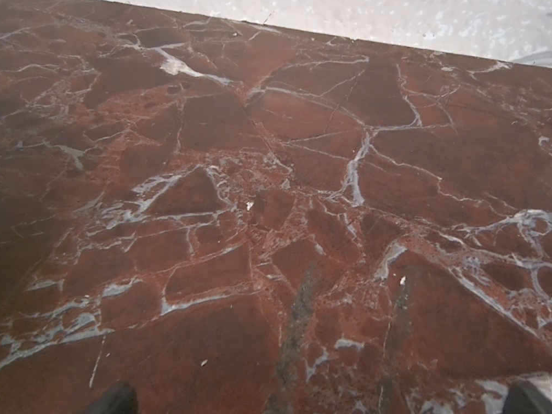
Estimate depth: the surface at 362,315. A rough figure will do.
20 centimeters
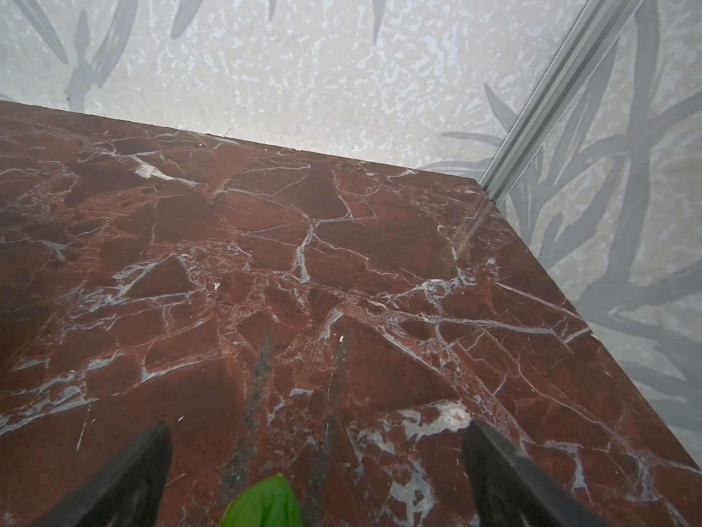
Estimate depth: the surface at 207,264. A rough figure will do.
23 centimeters
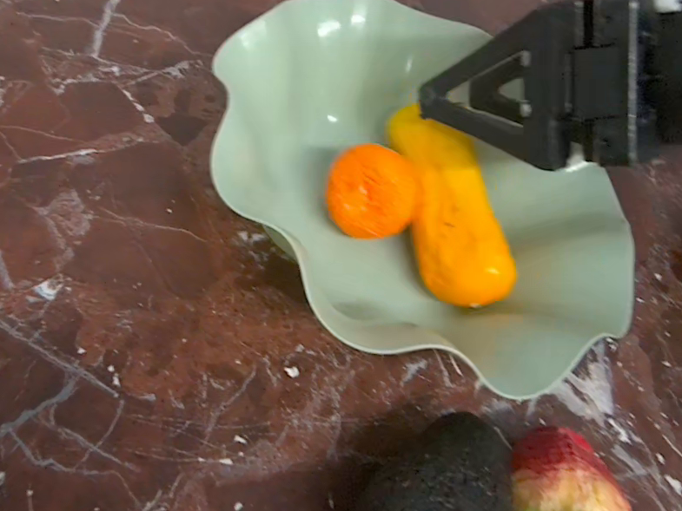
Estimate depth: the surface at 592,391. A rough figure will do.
37 centimeters
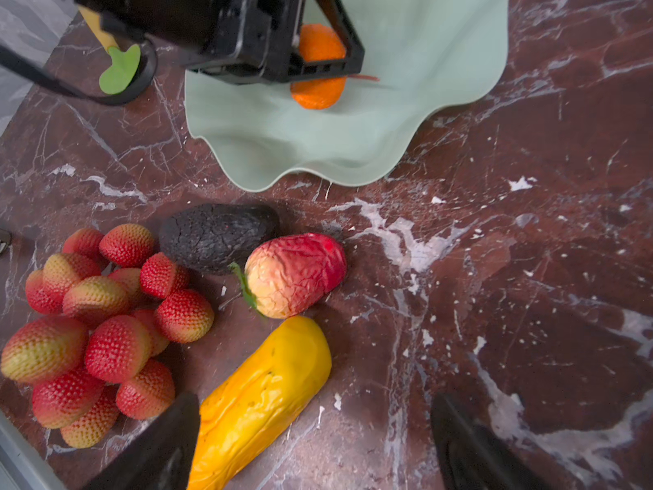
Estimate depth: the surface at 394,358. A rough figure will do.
18 centimeters
